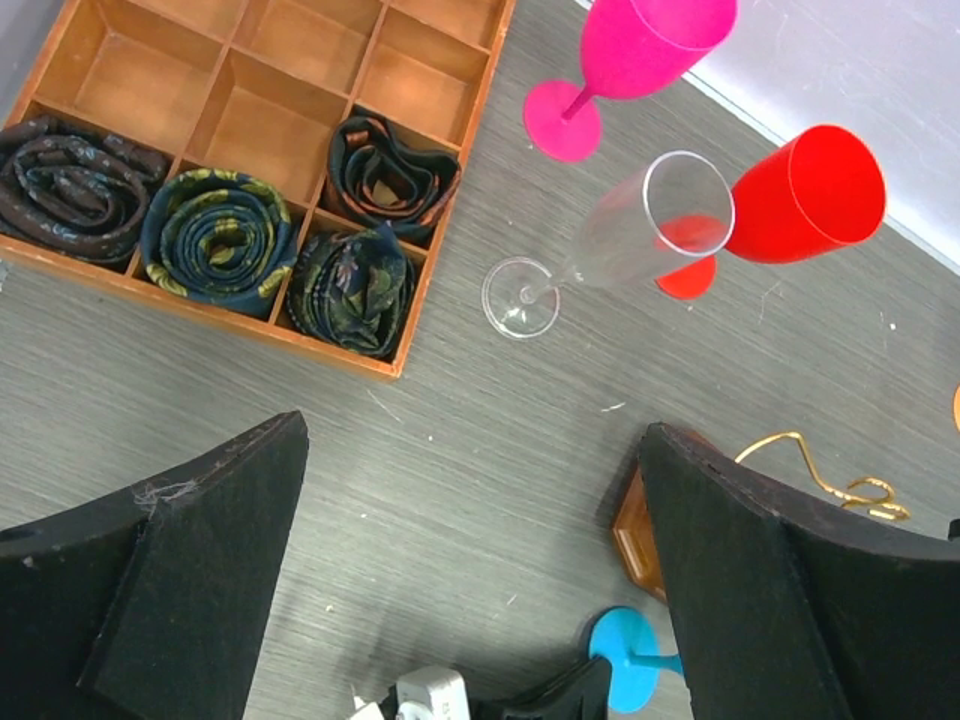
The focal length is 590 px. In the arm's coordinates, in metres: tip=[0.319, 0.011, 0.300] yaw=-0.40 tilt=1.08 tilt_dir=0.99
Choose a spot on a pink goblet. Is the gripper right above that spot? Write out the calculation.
Pink goblet: pixel (638, 44)
Going straight down, the gripper lands at: (342, 449)
Gap right in the picture ≈ 0.147 m
Gap up in the picture ≈ 0.247 m
Picture right, in the arm's axes = (cos(yaw), sin(yaw)) = (cos(-0.40), sin(-0.40)) = (0.921, -0.389)
Picture up, in the arm's axes = (-sin(yaw), cos(yaw)) = (0.389, 0.921)
Move = gap right × picture right + gap up × picture up = 0.147 × (0.921, -0.389) + 0.247 × (0.389, 0.921) = (0.231, 0.170) m
Goal = tip + move = (0.319, 0.011) + (0.231, 0.170) = (0.550, 0.181) m
Length of the move = √(0.231² + 0.170²) = 0.287 m
Lined up (within 0.02 m)? 0.287 ≥ 0.02, so no
